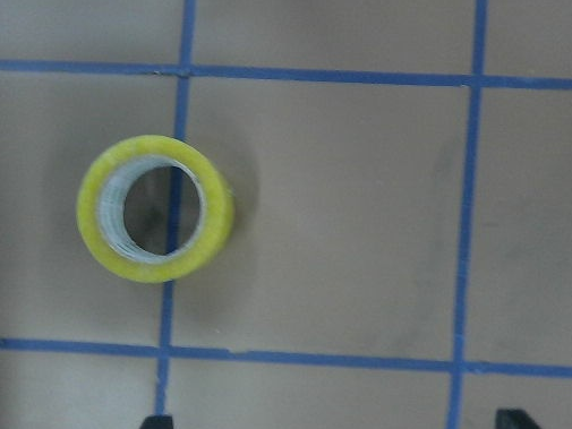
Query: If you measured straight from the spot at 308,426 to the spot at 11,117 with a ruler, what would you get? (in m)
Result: approx. 0.357 meters
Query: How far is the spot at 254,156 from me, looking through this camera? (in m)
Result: approx. 0.438 meters
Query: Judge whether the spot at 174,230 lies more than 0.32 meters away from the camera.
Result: yes
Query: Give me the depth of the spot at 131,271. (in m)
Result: approx. 0.389 meters
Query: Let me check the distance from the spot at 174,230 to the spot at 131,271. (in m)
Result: approx. 0.061 meters
